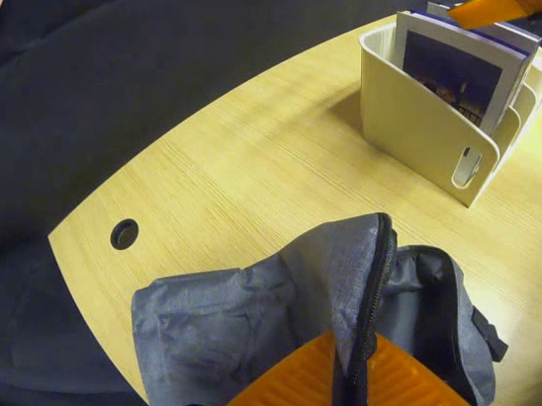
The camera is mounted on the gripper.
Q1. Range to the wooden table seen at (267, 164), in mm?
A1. Measured from the camera, the wooden table seen at (267, 164) is 516 millimetres away.

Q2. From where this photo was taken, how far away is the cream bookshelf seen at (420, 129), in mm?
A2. The camera is separated from the cream bookshelf seen at (420, 129) by 376 millimetres.

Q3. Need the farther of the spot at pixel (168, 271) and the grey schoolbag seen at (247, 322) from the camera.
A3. Of the pair the spot at pixel (168, 271) and the grey schoolbag seen at (247, 322), the one farther out is the spot at pixel (168, 271).

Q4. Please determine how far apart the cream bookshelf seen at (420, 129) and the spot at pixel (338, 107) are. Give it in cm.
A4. distance from the cream bookshelf seen at (420, 129) to the spot at pixel (338, 107) is roughly 22.5 centimetres

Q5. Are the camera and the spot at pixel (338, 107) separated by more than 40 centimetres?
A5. Yes

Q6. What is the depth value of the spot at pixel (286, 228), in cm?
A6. The z-distance from the camera to the spot at pixel (286, 228) is 44.2 centimetres.

